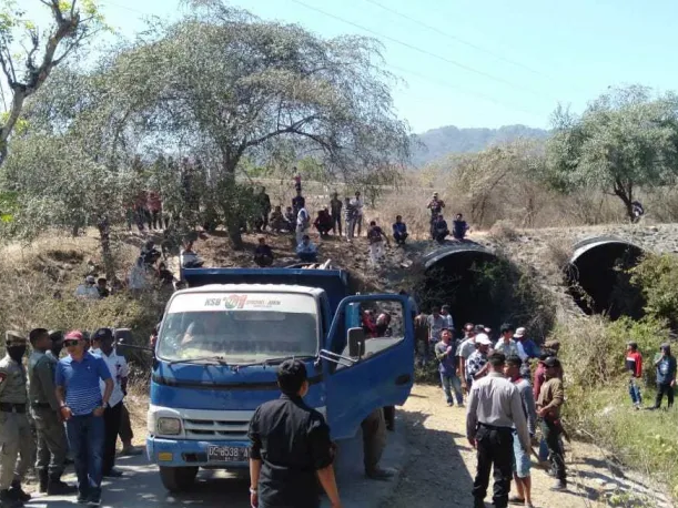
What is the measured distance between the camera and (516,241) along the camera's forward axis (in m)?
26.2

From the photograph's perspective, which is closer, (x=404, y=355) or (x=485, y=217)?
(x=404, y=355)

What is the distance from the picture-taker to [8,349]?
735 cm

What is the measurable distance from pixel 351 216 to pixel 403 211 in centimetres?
835

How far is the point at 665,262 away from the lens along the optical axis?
2452cm

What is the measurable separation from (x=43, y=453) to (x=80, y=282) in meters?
9.36

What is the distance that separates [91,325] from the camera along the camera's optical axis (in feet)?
44.2

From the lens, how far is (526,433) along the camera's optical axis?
773 cm

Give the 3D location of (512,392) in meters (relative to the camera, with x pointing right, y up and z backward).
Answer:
(1.64, -1.31, -7.57)

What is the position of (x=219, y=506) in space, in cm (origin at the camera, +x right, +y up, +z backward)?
(-117, -246, -779)

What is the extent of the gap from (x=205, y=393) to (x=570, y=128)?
29.5 m

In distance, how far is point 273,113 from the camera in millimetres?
21396

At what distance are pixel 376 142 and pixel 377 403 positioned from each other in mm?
13803

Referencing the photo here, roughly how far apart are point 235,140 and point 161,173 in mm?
2428

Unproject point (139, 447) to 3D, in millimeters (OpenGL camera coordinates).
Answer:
(-2576, -2497, -10312)

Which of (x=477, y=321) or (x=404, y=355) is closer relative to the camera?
(x=404, y=355)

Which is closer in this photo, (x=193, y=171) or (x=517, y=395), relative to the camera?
(x=517, y=395)

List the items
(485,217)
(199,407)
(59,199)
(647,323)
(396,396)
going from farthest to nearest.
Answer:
(485,217) > (647,323) > (59,199) > (396,396) > (199,407)

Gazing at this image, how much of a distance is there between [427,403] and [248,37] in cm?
1181

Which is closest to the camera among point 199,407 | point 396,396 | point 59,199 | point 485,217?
point 199,407

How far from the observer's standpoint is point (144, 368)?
46.3 ft

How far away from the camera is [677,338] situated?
23.1 m

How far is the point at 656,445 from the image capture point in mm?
7972
